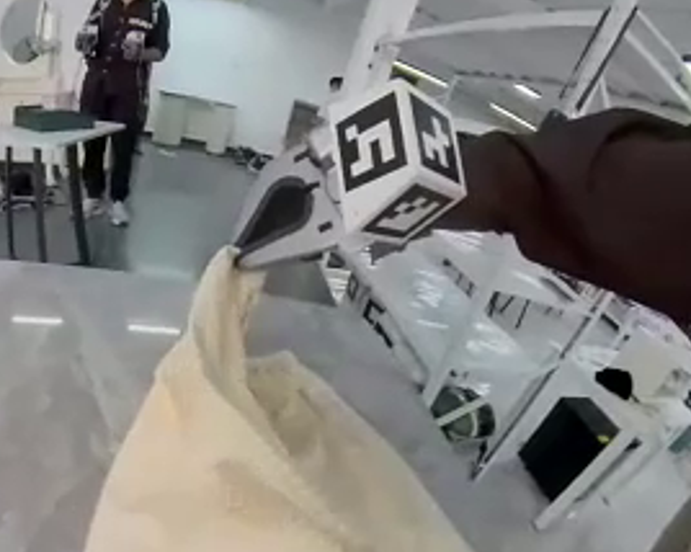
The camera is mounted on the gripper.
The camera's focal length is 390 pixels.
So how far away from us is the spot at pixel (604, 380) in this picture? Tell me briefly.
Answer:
146 centimetres or so.
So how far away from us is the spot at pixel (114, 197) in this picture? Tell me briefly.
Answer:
276 centimetres or so.
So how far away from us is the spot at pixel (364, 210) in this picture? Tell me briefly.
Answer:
26 centimetres or so.
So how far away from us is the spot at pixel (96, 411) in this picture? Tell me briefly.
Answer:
32 centimetres or so.
